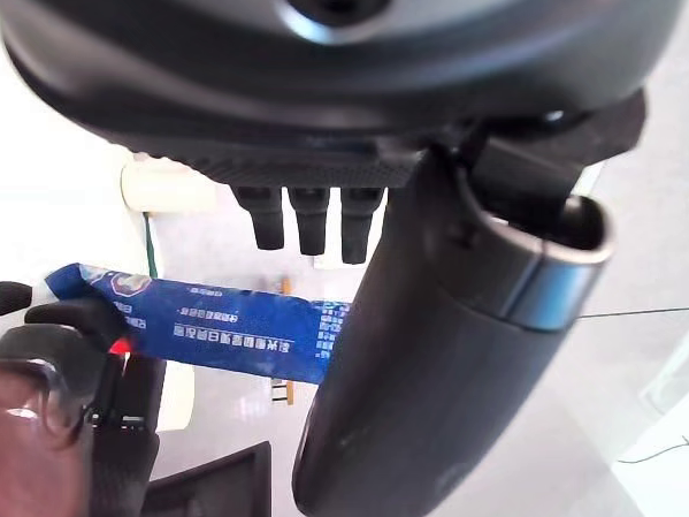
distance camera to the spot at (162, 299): 148 mm
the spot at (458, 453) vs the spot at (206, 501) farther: The spot at (206, 501)
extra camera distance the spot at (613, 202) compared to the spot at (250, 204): 639 mm
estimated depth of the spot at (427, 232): 55 mm
